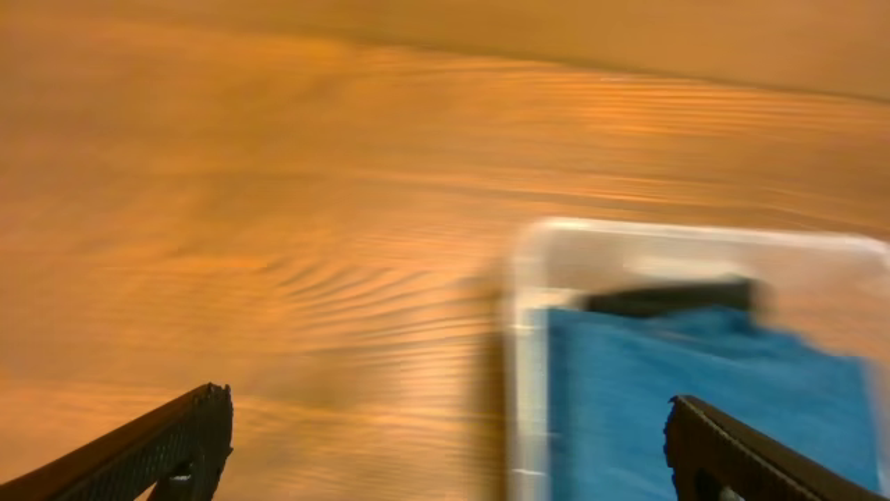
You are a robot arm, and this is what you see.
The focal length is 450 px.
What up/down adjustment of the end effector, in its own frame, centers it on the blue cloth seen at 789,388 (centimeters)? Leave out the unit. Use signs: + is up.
-14.0
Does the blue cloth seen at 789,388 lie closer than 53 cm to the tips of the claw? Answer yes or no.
Yes
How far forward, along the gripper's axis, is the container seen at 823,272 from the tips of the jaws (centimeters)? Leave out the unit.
23.3
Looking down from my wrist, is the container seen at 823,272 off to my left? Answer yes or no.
No
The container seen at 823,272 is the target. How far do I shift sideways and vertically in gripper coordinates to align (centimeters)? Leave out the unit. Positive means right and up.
(29.1, -9.4)
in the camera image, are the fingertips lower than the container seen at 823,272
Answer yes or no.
Yes
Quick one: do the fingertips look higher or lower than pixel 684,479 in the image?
Higher
